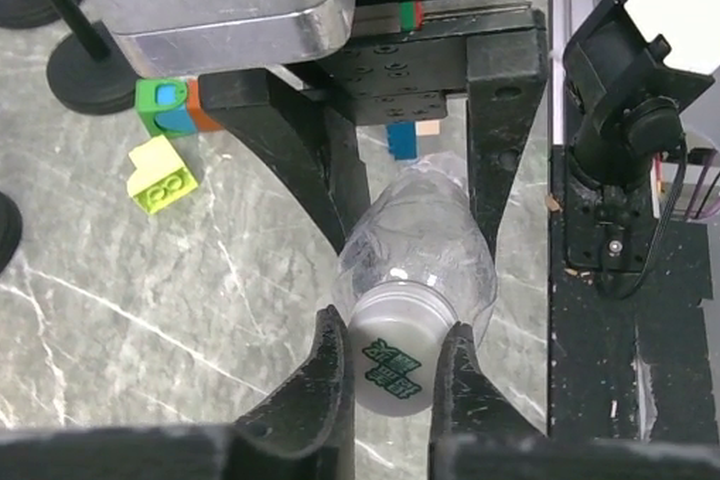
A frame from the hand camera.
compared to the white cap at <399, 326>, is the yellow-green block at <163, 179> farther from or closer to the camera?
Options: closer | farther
farther
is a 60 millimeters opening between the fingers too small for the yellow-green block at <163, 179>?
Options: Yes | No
No
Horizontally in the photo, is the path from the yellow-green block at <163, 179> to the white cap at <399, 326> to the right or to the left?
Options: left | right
right
